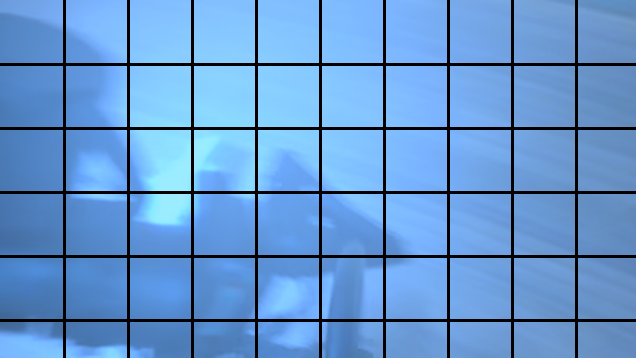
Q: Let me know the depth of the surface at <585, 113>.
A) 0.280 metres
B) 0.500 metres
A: B
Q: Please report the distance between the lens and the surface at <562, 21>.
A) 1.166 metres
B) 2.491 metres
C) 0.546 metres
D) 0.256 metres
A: C
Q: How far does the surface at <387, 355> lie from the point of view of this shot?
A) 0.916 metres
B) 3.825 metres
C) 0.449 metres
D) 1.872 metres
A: C
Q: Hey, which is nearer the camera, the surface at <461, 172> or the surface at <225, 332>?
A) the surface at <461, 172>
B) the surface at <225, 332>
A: B
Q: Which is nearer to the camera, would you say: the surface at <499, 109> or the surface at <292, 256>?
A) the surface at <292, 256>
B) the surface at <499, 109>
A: A
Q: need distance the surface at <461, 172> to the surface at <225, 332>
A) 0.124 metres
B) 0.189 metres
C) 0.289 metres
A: C
